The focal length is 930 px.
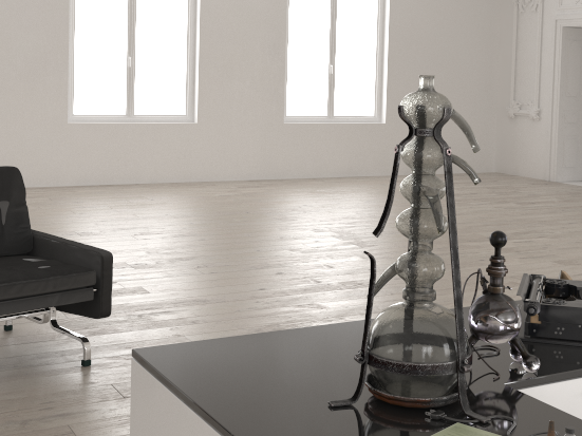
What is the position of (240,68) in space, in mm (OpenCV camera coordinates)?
(-724, -2140, 13262)

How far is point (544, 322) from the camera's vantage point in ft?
7.64

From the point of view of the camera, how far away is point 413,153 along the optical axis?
1.81m

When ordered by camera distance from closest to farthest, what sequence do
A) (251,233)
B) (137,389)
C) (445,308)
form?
(445,308), (137,389), (251,233)

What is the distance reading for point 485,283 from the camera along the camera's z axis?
2.13 m

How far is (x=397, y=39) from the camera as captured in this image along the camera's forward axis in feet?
47.2

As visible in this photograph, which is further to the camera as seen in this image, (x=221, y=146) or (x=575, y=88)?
(x=575, y=88)

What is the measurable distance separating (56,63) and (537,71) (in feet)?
24.0

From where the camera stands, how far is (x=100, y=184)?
1261cm

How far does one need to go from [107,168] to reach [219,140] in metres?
1.63

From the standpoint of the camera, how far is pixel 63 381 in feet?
15.6

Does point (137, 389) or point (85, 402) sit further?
point (85, 402)

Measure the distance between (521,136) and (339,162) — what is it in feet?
10.3

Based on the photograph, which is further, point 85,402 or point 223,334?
point 223,334

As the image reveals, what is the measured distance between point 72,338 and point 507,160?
11.1m

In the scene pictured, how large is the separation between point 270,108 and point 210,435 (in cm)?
1193

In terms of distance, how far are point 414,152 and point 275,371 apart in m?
0.60

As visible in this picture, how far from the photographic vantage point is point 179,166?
13.1 m

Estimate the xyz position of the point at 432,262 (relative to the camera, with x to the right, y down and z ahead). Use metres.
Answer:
(0.28, 0.09, 1.84)

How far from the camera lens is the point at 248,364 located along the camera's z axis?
83.6 inches

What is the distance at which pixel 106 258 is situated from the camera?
4.93 metres

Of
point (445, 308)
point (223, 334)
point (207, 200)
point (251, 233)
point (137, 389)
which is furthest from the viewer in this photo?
point (207, 200)

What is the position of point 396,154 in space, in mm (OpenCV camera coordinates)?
(209, -125, 1833)
